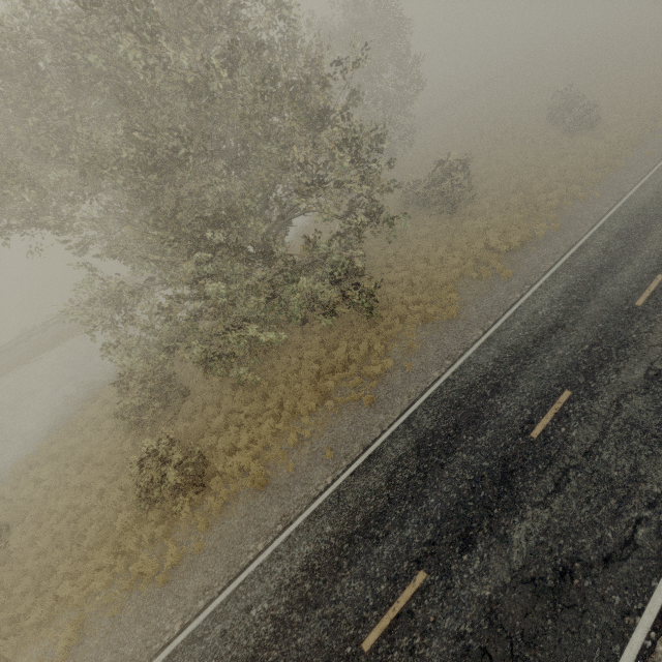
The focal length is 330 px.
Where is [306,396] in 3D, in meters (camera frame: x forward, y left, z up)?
(14.32, 1.05, -2.84)

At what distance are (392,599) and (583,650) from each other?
158 inches

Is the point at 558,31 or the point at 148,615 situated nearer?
the point at 148,615

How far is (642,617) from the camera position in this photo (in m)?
7.04

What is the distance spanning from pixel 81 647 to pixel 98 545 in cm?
325

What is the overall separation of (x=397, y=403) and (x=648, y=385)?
7.92 metres

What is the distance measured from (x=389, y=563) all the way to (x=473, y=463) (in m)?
3.80

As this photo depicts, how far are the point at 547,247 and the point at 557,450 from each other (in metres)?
12.0

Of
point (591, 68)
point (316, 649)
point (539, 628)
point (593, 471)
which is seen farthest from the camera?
point (591, 68)

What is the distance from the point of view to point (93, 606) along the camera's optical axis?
1089cm

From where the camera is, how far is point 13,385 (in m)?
25.6

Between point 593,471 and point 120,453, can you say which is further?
point 120,453

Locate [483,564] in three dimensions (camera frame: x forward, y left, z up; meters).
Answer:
(8.41, -3.87, -5.92)

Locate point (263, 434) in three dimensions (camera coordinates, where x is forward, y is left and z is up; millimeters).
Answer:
(13984, 2862, -4392)

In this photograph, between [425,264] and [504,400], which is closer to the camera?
[504,400]

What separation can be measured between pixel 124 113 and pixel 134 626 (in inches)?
622

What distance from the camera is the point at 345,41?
22875 mm

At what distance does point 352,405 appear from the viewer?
13.7 m

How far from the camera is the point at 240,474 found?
12.6 metres

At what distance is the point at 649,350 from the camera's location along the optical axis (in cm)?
1128

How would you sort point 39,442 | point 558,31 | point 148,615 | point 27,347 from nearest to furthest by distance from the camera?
point 148,615
point 39,442
point 27,347
point 558,31

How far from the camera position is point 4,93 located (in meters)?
9.25
